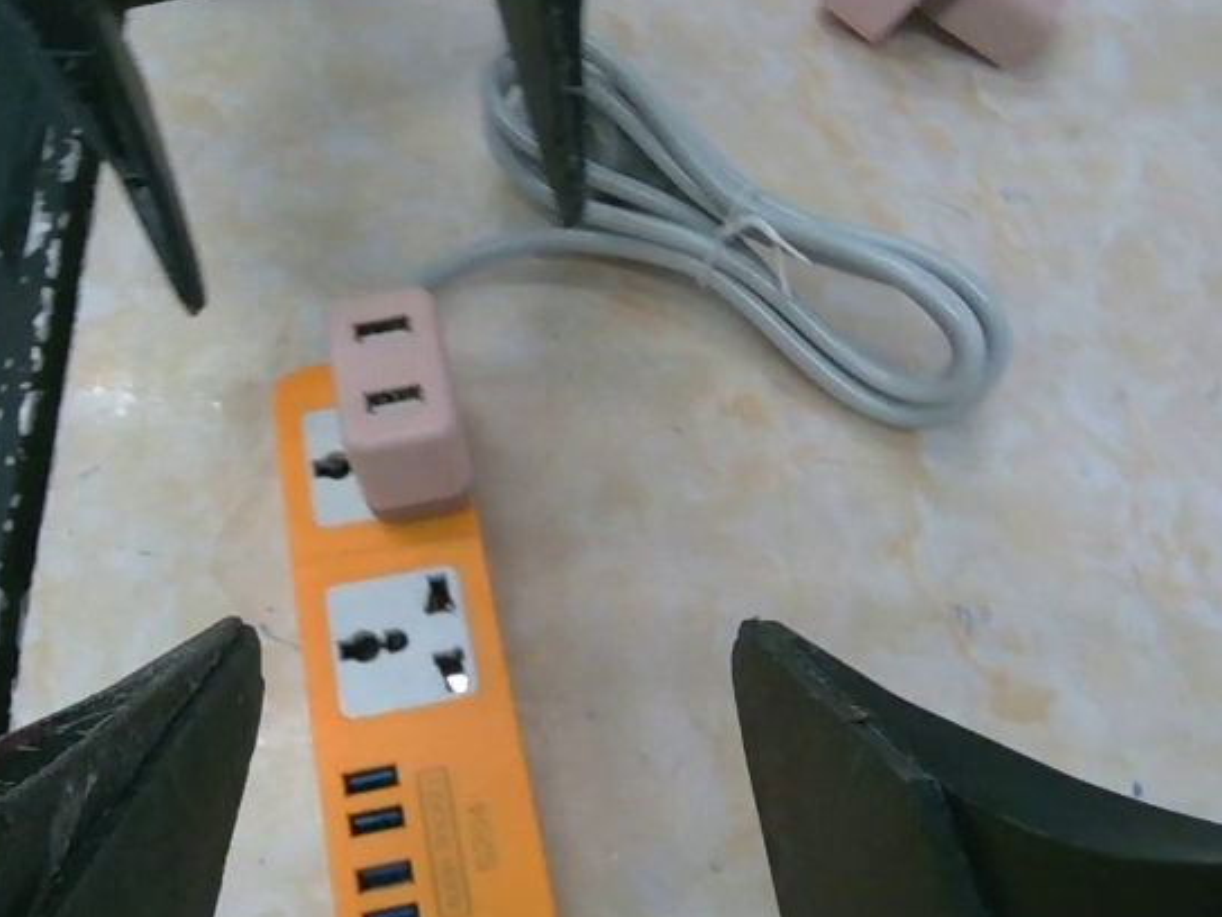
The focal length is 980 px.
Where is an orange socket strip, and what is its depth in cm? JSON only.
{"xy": [432, 830], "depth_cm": 22.2}
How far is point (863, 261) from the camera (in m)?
0.264
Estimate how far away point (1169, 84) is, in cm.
35.1
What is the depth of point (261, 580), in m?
0.275
